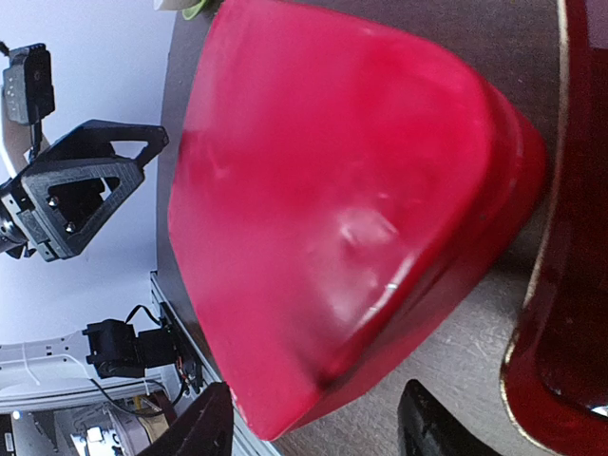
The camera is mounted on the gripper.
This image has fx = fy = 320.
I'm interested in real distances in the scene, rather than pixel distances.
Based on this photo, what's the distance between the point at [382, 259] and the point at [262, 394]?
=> 0.091 meters.
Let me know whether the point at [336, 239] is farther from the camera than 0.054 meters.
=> Yes.
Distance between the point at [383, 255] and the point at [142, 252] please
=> 0.658 meters.
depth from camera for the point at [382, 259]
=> 0.070 meters.
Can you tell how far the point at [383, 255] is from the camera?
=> 0.070 meters.
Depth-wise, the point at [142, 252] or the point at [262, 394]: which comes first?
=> The point at [262, 394].
